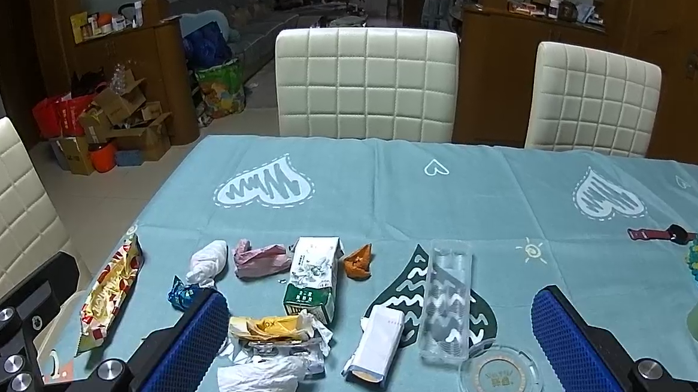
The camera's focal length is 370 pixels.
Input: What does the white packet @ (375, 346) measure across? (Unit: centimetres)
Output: 3.7
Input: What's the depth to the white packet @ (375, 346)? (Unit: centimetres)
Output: 33.4
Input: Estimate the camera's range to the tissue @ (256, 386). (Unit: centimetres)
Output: 28.1
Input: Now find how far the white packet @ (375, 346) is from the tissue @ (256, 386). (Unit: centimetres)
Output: 11.9
